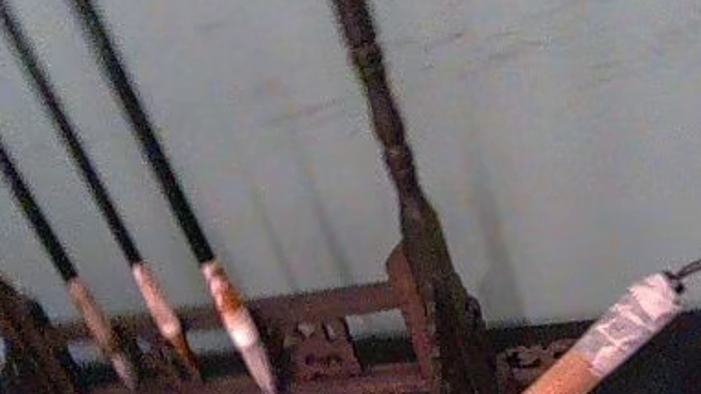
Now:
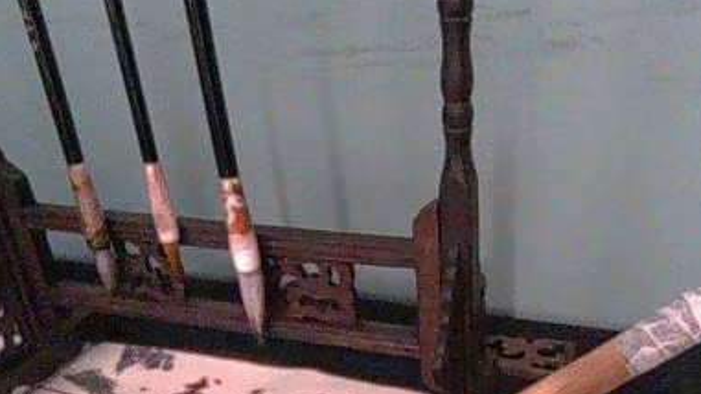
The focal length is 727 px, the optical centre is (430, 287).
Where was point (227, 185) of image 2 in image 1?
[208, 269]
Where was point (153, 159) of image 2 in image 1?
[138, 260]
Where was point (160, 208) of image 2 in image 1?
[156, 304]
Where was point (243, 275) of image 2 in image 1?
[245, 349]
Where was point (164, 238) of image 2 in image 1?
[167, 331]
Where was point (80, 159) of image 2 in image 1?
[74, 274]
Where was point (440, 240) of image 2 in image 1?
[415, 277]
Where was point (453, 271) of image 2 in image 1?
[433, 305]
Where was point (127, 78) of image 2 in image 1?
[96, 194]
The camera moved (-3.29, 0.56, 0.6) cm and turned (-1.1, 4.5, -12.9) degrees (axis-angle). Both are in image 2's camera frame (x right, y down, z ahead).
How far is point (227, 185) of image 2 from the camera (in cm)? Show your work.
Match in image 1: (208, 269)
Lens distortion: small
Without the rotation = (208, 269) rotated by (1.1, -4.5, 12.9) degrees = (156, 197)
Disparity in x = 156 - 227 = -71 px
Pixels from centre = 156 - 430 = -274 px
Depth = (focal length * move right - pixels from centre * move ahead) / disparity = (727 * (-3.29) - (-274) * 0.6) / (-71) = (-2391.83 - (-164.4)) / (-71) = -2227.43 / (-71) = 31.4 cm
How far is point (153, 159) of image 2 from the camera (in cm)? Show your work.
Match in image 1: (138, 260)
Lens distortion: small
Without the rotation = (138, 260) rotated by (1.1, -4.5, 12.9) degrees = (85, 171)
Disparity in x = 85 - 153 = -68 px
Pixels from centre = 85 - 430 = -345 px
Depth = (focal length * move right - pixels from centre * move ahead) / disparity = (727 * (-3.29) - (-345) * 0.6) / (-68) = (-2391.83 - (-207)) / (-68) = -2184.83 / (-68) = 32.1 cm
